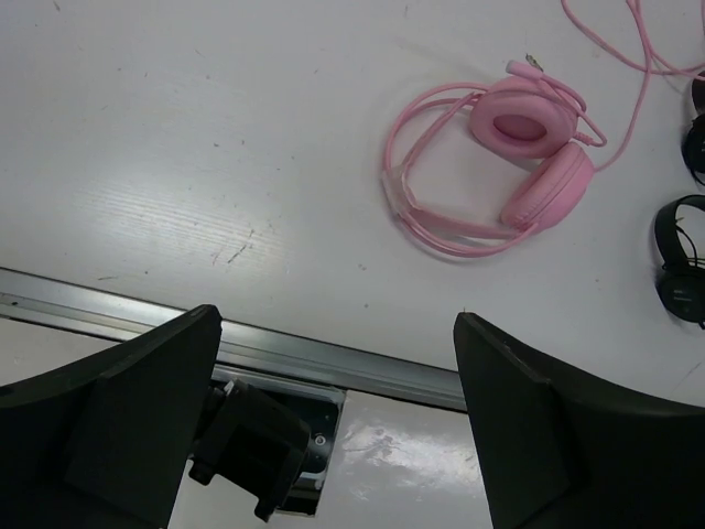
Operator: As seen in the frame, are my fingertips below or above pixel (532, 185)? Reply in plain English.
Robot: The fingertips appear below pixel (532, 185) in the frame.
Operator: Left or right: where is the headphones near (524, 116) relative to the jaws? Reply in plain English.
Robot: The side of the gripper that the headphones near (524, 116) is on is the right.
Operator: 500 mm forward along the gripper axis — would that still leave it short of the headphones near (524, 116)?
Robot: No.
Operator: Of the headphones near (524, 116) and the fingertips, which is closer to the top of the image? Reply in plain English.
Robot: The headphones near (524, 116) is closer to the top edge than the fingertips.
